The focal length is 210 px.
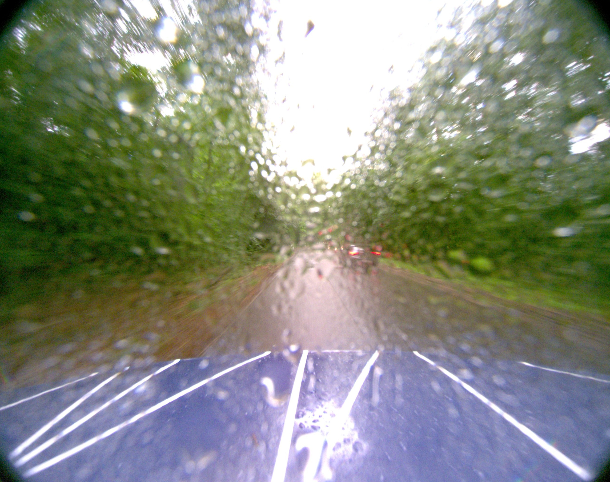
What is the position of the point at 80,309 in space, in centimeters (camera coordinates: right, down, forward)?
(-443, 129, 420)

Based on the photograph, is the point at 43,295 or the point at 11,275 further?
the point at 43,295

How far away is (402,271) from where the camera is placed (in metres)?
12.0

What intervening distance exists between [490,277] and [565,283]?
276 centimetres

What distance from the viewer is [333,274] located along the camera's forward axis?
437 inches

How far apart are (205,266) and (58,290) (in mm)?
6612

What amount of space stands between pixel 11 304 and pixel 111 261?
289 centimetres

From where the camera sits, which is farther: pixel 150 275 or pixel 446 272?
pixel 446 272

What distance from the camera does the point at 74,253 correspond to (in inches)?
207

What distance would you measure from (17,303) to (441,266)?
53.5 feet

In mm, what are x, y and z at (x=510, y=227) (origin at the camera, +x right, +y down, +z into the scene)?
(6865, -529, 7200)

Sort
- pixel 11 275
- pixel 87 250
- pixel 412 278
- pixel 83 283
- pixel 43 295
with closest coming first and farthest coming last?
pixel 11 275 → pixel 43 295 → pixel 83 283 → pixel 87 250 → pixel 412 278

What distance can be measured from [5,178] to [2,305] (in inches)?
188

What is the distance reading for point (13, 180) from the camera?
18.7 ft

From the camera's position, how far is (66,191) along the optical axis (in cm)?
640

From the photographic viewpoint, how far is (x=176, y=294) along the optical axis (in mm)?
6772

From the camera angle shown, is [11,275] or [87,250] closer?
[11,275]

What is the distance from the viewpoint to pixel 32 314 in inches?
140

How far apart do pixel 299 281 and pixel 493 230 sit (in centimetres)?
749

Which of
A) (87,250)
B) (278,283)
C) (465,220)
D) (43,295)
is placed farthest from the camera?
(465,220)

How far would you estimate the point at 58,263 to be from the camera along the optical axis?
15.4 ft

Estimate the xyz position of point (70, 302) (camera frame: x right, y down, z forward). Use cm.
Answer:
(-466, 117, 424)

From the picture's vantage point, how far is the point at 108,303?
4.78 metres
